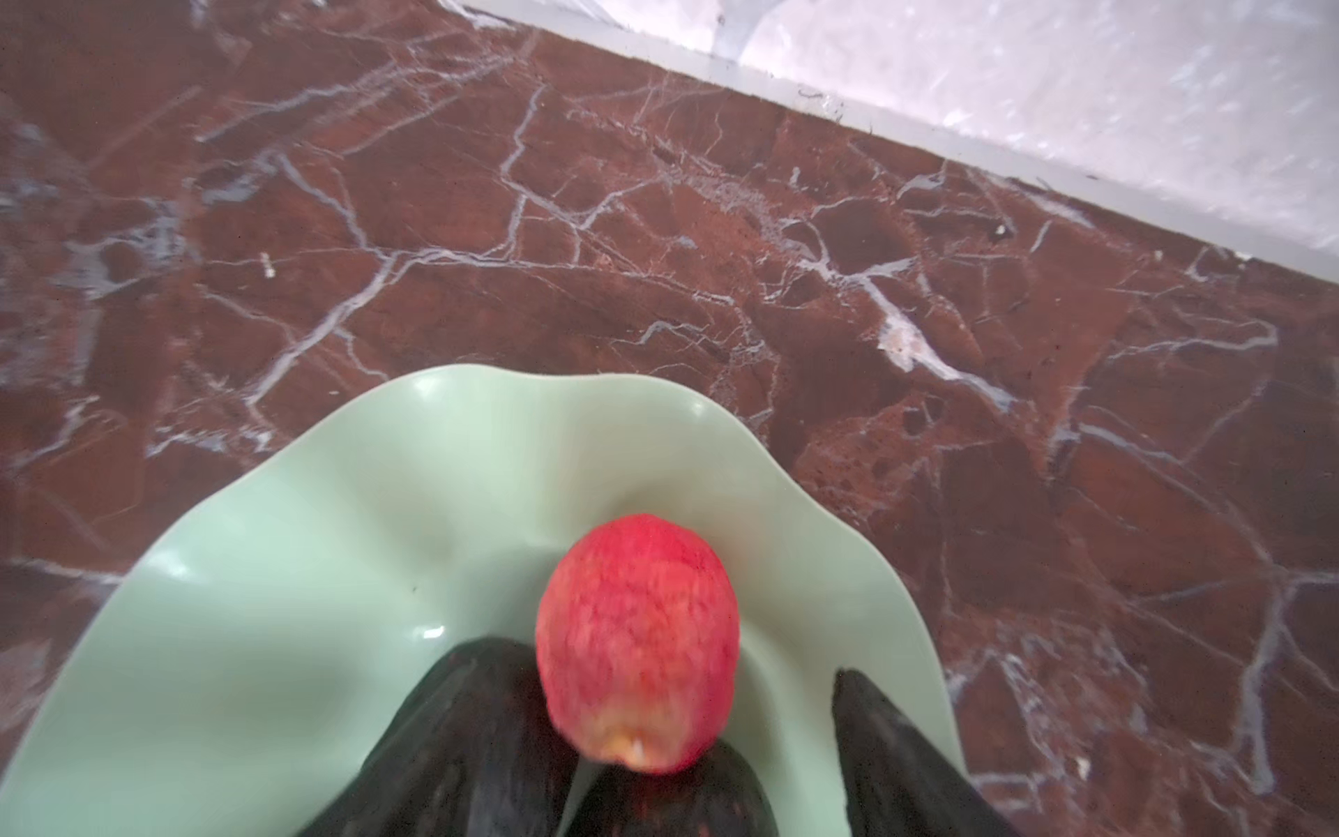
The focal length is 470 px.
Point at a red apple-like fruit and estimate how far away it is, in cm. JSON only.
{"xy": [639, 608], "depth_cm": 11.5}
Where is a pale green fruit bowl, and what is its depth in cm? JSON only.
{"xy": [383, 547], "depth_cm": 14.6}
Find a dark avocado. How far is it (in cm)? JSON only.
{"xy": [467, 768], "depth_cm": 8.6}
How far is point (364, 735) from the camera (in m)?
0.16
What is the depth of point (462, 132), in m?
0.23
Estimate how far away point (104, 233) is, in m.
0.20
